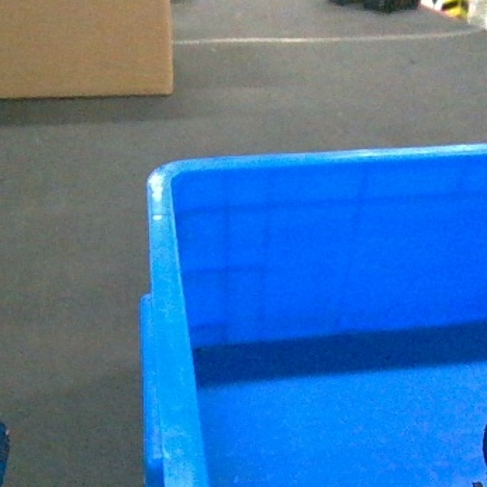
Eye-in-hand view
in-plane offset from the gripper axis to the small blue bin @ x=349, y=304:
Right 4.4 in, down 6.1 in.
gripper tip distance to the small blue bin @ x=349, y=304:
14.6 in.
